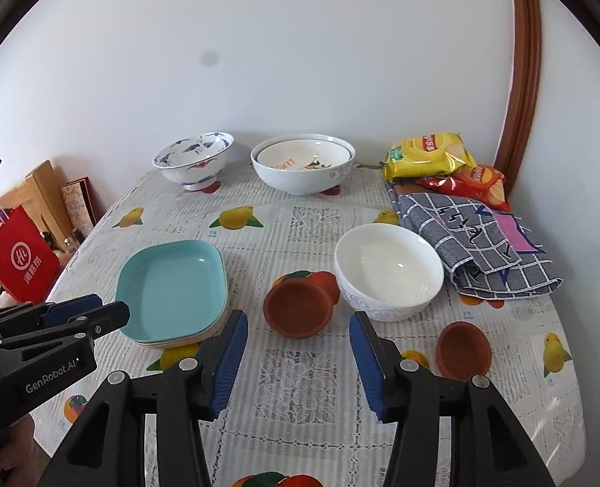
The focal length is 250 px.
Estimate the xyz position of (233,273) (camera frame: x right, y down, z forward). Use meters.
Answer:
(-0.088, 0.040, 0.327)

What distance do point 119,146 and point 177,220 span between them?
424mm

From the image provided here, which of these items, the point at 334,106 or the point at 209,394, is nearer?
the point at 209,394

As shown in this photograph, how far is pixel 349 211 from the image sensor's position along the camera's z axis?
1.373 feet

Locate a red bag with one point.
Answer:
[20,255]

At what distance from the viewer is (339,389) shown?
0.214 meters

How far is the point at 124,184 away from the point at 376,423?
86.7 cm

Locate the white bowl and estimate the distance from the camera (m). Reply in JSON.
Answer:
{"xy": [388, 269], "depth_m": 0.294}

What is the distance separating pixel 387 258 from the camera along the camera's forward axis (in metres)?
0.298

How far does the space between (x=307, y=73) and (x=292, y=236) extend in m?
0.366

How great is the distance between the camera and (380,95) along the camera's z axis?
470 millimetres

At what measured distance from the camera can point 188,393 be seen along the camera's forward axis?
5.9 cm

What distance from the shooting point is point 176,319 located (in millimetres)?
264

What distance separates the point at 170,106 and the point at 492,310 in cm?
76.8

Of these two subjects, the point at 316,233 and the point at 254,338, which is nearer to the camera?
the point at 254,338

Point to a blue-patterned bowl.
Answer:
(194,158)

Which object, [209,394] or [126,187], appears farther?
[126,187]

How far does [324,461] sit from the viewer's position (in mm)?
160

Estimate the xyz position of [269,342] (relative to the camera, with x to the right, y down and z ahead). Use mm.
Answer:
(-32, 107, 256)

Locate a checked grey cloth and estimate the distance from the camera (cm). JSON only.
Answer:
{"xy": [482, 243], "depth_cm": 31.5}

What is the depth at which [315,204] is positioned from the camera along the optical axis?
43.0cm
